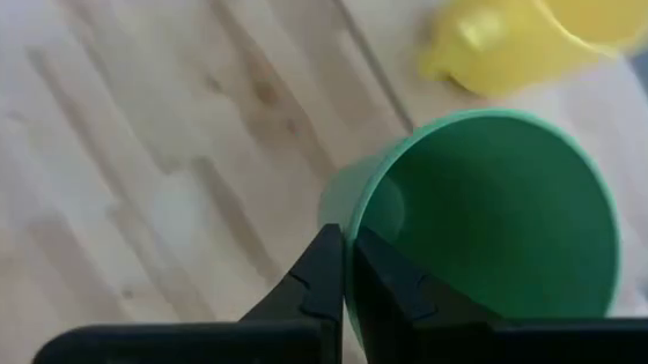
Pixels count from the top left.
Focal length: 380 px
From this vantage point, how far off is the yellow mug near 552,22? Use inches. Approximately 6.6in
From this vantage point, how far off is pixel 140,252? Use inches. Approximately 13.1in
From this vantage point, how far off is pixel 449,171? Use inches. Approximately 6.3in
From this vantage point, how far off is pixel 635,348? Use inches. Approximately 1.4in
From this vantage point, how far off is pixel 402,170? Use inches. Approximately 7.0in
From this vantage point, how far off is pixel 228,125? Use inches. Approximately 14.2in
